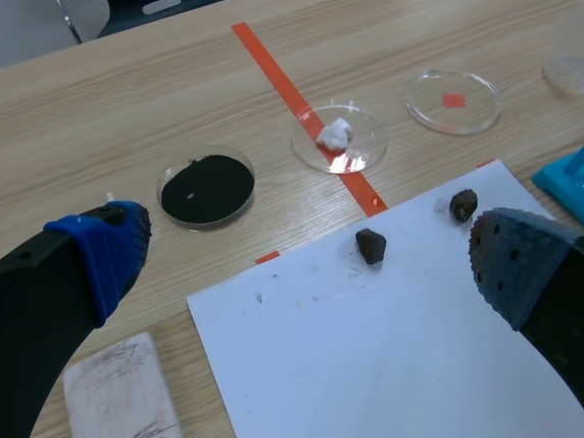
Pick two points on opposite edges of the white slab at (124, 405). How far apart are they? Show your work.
Actual size ≈ 6.3 cm
Endpoints: (69, 423), (169, 392)
Size in pixels = √((169 − 69)² + (423 − 392)²) = 105 px
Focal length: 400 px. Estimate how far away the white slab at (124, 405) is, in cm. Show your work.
Depth = focal length × actual size ÷ size in pixels = 400 × 6.3 ÷ 105 = 24.0 cm
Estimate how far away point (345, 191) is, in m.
0.350
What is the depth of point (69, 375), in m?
0.260
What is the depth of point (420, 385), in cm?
26.1
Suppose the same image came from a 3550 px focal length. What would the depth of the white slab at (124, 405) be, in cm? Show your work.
Depth = focal length × actual size ÷ size in pixels = 3550 × 6.3 ÷ 105 = 213.0 cm
